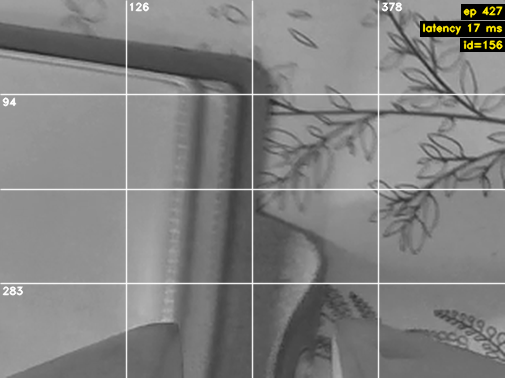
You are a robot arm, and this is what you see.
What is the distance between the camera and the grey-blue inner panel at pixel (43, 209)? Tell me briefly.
132mm.
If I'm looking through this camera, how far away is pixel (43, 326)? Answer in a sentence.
Pixel (43, 326) sits about 137mm away.
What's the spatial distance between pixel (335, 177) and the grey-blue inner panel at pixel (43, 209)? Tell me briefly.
Just about 60mm.
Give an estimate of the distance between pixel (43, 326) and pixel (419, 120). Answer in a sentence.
They're about 88mm apart.
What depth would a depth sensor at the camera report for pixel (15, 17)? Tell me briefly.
Around 132mm.
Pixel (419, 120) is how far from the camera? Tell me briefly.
About 117mm from the camera.
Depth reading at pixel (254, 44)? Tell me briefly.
Depth: 121mm.
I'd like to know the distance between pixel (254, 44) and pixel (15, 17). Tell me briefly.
Roughly 53mm.
